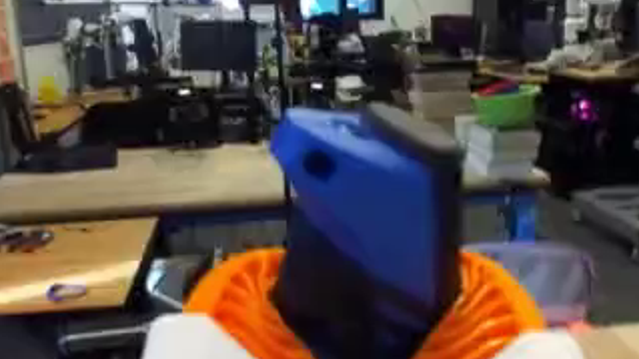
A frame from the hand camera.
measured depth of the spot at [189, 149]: 8.7 feet
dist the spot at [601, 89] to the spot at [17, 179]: 11.5 feet
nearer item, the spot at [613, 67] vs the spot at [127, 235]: The spot at [127, 235]
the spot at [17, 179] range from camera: 7.7 feet
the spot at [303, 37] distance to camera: 16.8 feet
